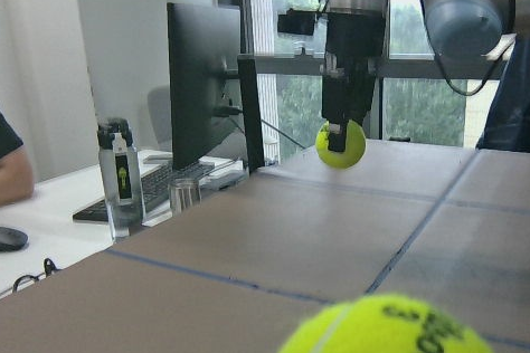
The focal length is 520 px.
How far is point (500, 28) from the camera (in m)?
0.557
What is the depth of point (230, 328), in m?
0.561
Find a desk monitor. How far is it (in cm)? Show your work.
Position in the image: (204, 31)
Endpoints: (204, 6), (204, 154)
Size in pixels = 154 - 6 = 148 px
Physical size ≈ 30.9 cm
Distance = focal length · physical size / size in pixels = 520 · 30.9 / 148 = 108.6 cm
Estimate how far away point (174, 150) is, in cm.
99.5
